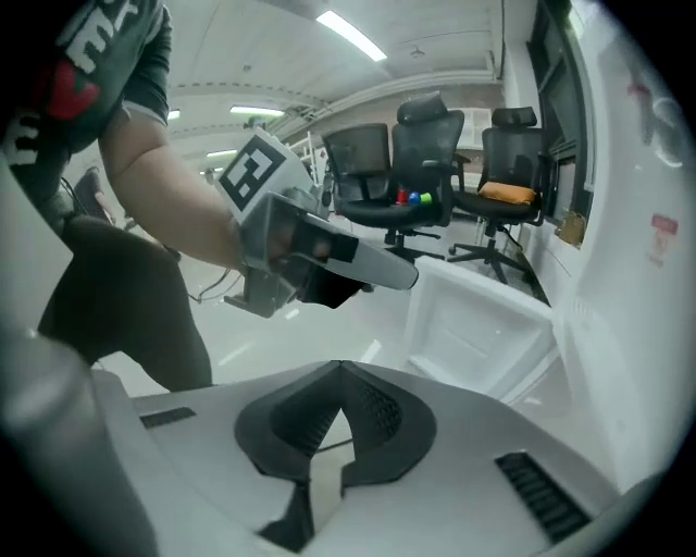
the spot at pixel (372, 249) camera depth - 12cm
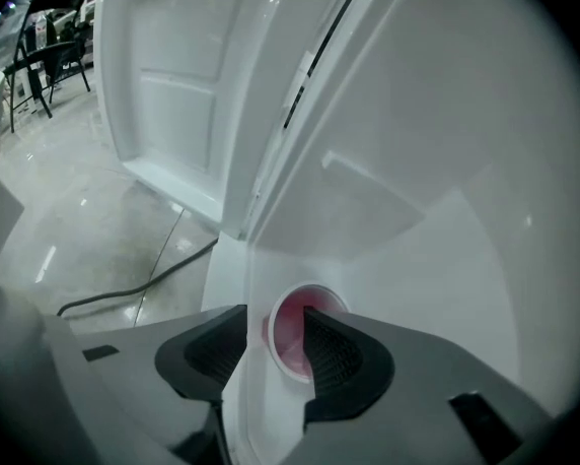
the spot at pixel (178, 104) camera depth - 11cm
